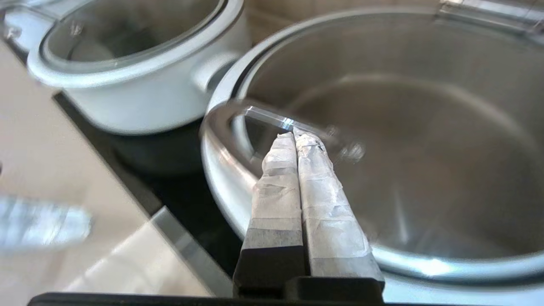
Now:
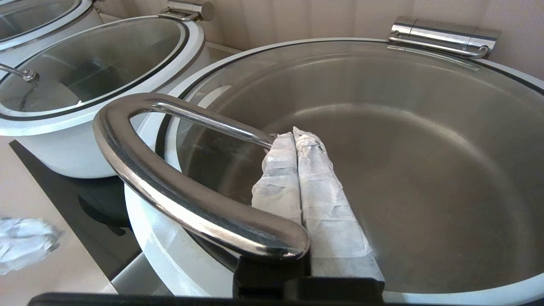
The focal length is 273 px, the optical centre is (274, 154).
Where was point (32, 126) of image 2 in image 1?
[79, 79]
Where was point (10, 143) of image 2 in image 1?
[51, 96]
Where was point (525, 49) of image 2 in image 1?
out of view
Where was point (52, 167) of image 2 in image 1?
[94, 120]
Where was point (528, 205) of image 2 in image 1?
out of view
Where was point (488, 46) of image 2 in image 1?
out of view
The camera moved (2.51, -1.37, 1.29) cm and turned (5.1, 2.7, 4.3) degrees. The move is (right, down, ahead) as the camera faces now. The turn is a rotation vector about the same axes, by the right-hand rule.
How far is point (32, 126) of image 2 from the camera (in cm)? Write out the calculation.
In image 1: (79, 79)
Lens distortion: too large to triangulate
Depth ≈ 31.4 cm
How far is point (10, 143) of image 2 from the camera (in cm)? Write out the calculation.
In image 1: (51, 96)
Lens distortion: too large to triangulate
Depth ≈ 51.5 cm
